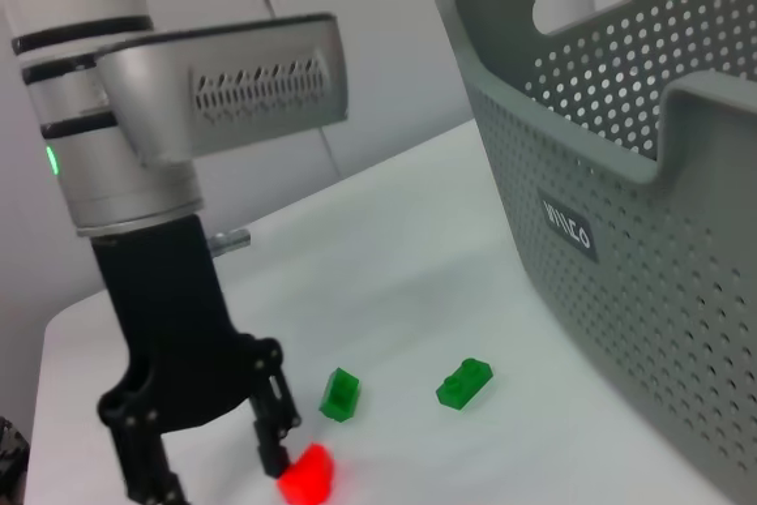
- Suppose a light puff of air blows the small green block at column 471, row 377 slightly toward the camera's right. Do the small green block at column 471, row 377 and the red block at column 306, row 482 end up further apart or closer together?
- Further apart.
- With the photo rotated by two full turns, is the red block at column 306, row 482 to the right or left of the small green block at column 471, row 377?
- Left.
- Cropping away the upper part of the picture bit by bit, which of the small green block at column 471, row 377 or the red block at column 306, row 482 is the last to remain?
- The red block.
